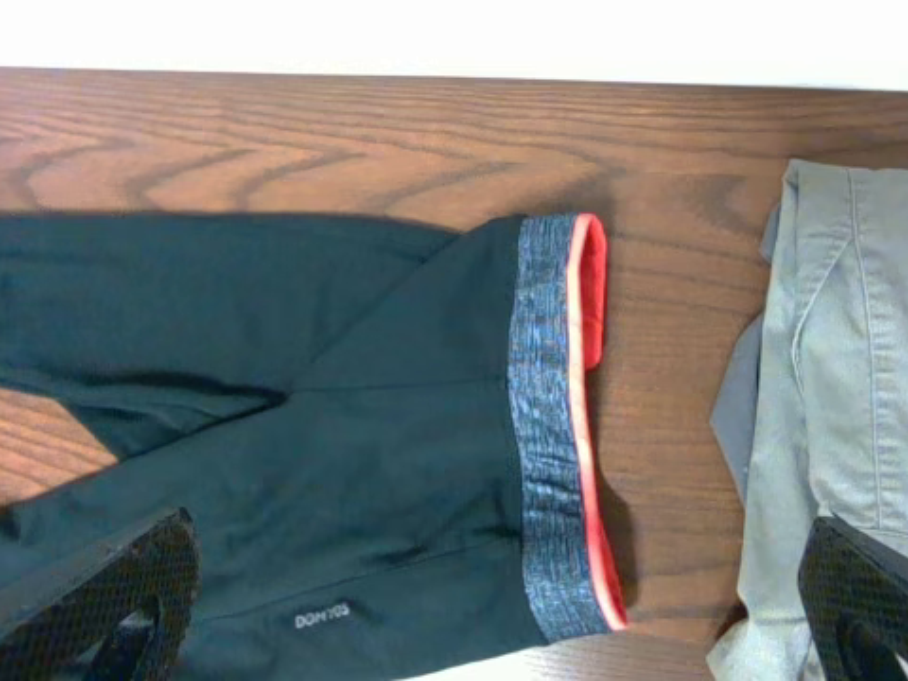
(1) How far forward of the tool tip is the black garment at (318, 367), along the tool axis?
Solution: 30.2cm in the pointing direction.
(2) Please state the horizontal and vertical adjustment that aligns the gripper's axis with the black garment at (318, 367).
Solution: The gripper should go 12.6cm left and 12.3cm down.
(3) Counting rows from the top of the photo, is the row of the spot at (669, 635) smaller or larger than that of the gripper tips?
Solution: The row number is larger for the spot at (669, 635).
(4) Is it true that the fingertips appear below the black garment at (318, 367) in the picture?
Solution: Yes.
